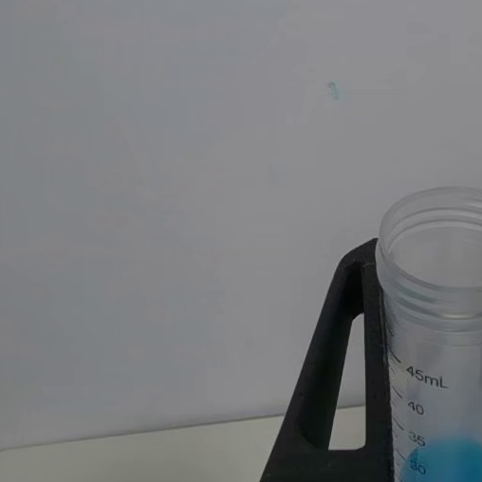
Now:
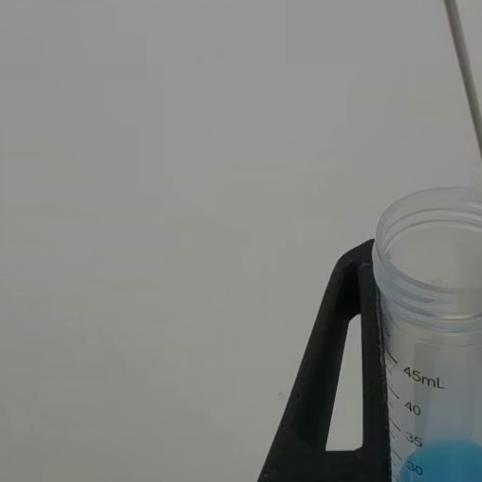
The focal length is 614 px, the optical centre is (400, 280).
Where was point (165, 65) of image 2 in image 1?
out of view
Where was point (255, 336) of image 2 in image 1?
out of view
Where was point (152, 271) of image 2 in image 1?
out of view
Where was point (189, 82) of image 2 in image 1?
out of view
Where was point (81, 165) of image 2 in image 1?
out of view
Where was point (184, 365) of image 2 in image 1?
[203, 12]
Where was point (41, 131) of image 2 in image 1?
out of view
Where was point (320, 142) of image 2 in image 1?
out of view
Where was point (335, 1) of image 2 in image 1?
out of view
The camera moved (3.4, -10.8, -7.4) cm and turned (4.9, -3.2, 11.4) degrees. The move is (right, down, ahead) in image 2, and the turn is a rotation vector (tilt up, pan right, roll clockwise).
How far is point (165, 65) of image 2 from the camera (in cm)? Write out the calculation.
Match in image 1: out of view, so can't triangulate
Depth by eye ≈ 23.9 cm
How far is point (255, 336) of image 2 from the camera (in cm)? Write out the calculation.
Match in image 1: out of view, so can't triangulate
Depth by eye ≈ 30.8 cm
